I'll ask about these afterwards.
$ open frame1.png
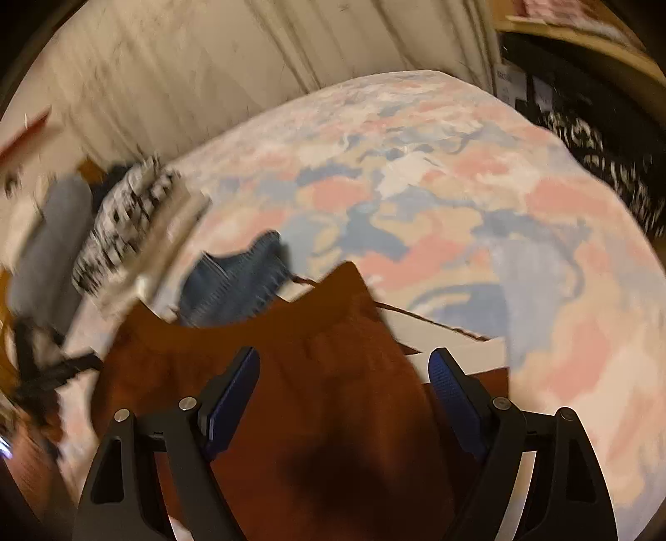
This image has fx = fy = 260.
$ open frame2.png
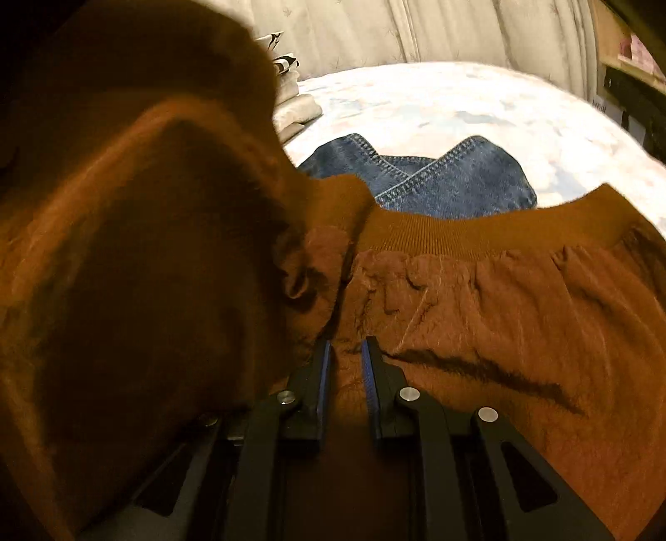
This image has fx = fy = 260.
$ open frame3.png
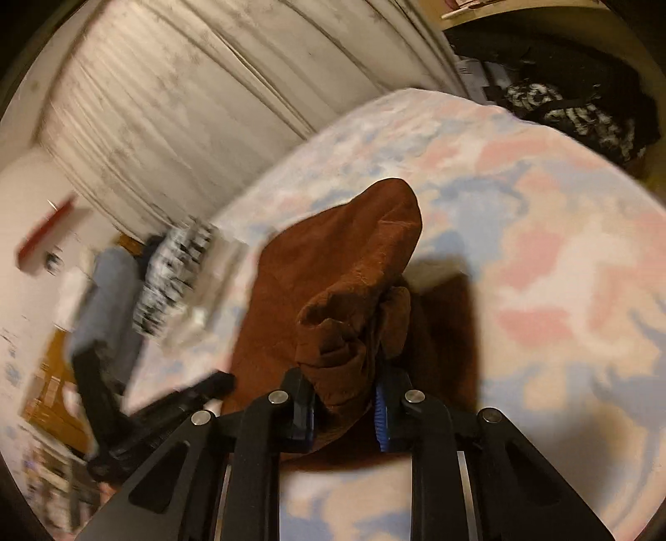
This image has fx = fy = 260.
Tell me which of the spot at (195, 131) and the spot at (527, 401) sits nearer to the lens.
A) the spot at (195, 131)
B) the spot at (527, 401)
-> B)
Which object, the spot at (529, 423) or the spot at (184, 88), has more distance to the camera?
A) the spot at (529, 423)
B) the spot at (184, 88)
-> B)
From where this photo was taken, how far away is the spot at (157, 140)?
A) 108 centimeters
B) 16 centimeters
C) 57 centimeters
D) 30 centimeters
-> A)
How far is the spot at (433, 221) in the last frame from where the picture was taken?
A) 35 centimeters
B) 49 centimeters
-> A)
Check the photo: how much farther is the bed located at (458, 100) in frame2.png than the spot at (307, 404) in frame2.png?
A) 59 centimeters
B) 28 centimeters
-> B)
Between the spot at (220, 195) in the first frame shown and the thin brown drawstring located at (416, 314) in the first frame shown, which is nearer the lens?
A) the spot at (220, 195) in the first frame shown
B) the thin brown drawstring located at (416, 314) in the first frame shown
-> B)
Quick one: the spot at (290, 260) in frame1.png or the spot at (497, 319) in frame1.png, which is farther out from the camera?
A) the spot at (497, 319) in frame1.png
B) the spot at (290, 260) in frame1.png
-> B)
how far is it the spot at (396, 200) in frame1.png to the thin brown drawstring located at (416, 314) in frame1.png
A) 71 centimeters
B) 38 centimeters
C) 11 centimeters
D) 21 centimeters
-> D)
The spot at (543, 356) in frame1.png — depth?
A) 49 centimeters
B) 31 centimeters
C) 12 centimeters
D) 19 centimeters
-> D)
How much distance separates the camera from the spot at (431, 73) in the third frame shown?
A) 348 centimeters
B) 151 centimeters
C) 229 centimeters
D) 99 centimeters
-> D)
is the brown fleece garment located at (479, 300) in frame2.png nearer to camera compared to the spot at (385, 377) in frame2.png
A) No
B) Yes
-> A)
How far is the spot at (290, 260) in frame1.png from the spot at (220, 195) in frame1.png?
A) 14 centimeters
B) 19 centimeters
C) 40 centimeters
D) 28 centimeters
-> C)
